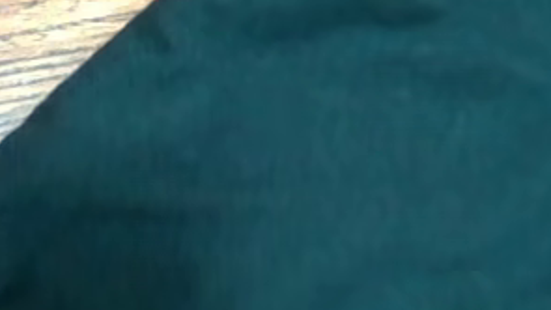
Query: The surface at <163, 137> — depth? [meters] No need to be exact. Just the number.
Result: 0.16
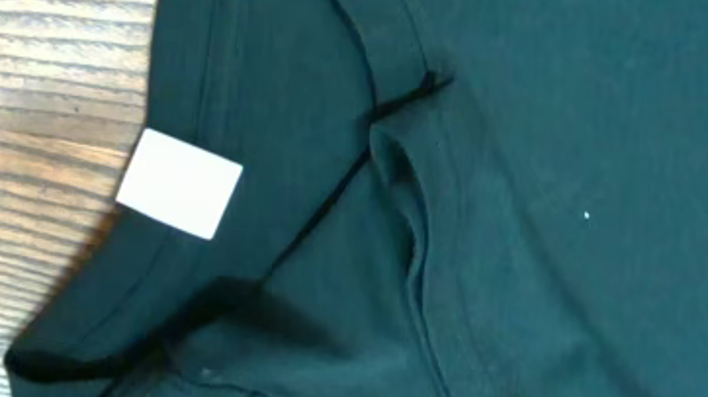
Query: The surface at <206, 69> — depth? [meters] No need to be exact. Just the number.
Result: 0.21
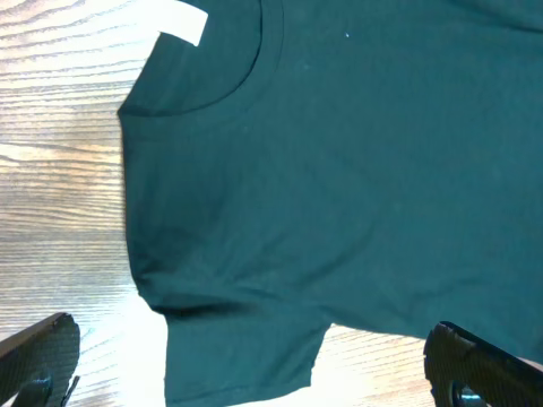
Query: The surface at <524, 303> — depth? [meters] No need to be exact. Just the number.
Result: 0.47
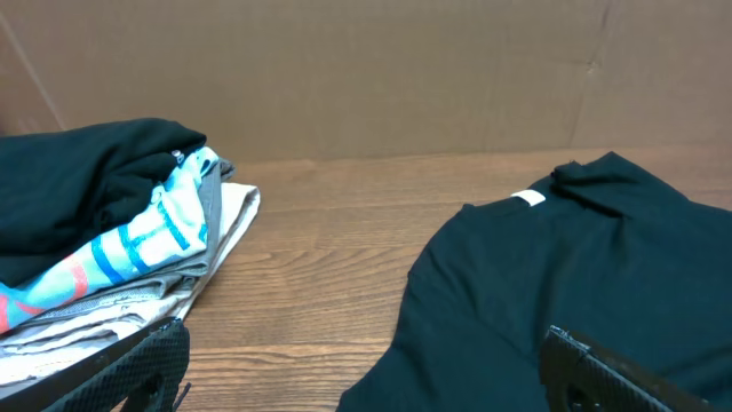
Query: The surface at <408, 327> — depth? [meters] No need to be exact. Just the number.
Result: 0.30
